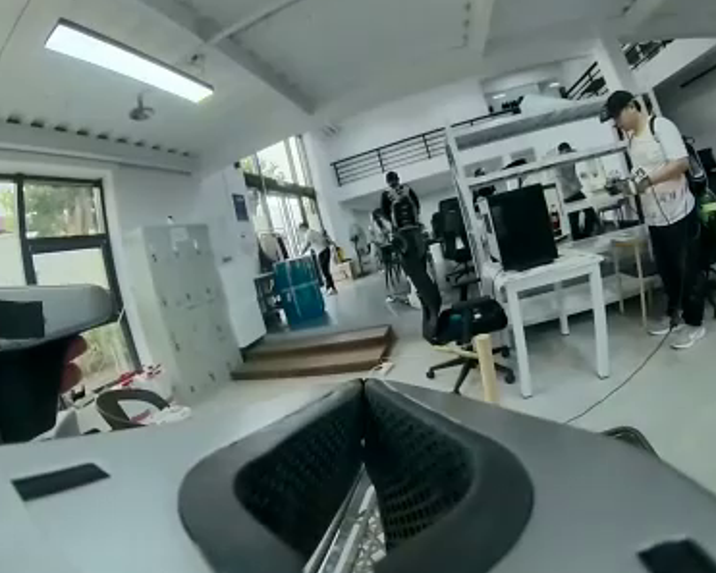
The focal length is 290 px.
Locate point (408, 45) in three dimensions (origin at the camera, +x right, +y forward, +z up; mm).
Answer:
(453, 2107, 2197)

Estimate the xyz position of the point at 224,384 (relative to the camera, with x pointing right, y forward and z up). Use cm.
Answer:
(-143.8, 302.1, -109.4)

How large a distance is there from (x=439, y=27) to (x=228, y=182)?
366.0cm

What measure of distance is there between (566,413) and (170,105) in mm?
3797

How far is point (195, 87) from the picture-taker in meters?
1.584

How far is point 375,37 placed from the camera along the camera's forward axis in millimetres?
1930

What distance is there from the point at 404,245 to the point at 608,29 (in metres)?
3.247

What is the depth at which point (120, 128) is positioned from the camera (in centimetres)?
217.3

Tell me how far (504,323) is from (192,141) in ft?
12.293

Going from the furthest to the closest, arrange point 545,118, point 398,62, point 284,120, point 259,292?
point 259,292
point 284,120
point 398,62
point 545,118

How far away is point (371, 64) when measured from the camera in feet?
7.663

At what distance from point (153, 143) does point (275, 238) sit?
2494mm

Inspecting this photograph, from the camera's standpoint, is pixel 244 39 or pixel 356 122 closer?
pixel 244 39

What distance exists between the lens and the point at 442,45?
2173mm

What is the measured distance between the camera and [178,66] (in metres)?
1.678

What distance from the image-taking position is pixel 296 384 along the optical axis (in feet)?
8.796

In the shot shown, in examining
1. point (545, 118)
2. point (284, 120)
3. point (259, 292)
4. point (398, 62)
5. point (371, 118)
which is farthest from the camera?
point (371, 118)

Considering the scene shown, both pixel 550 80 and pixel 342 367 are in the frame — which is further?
pixel 550 80

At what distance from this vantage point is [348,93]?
2.734m

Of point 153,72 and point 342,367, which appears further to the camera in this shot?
point 342,367

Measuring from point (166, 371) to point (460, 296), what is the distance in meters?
2.840

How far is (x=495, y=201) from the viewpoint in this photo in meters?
1.516

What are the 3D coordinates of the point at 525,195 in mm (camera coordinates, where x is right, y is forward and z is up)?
(956, 1453, 494)
